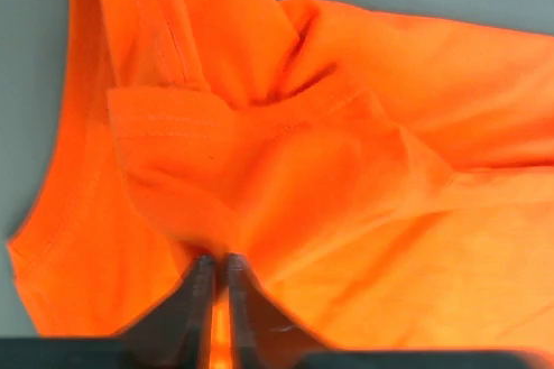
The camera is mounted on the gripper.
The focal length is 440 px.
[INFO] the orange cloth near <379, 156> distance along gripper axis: 10 cm
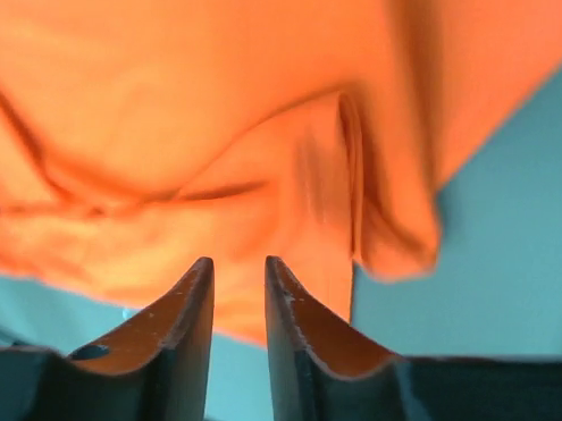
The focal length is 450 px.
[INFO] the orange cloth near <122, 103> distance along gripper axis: 12 cm
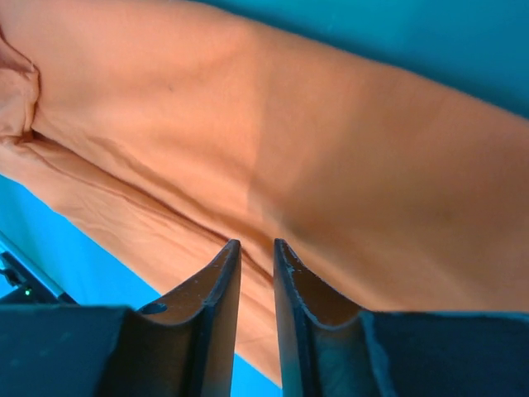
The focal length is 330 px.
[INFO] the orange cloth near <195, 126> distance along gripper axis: 5 cm
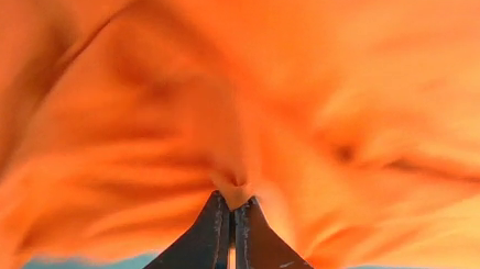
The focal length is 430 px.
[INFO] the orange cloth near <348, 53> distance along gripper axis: 9 cm
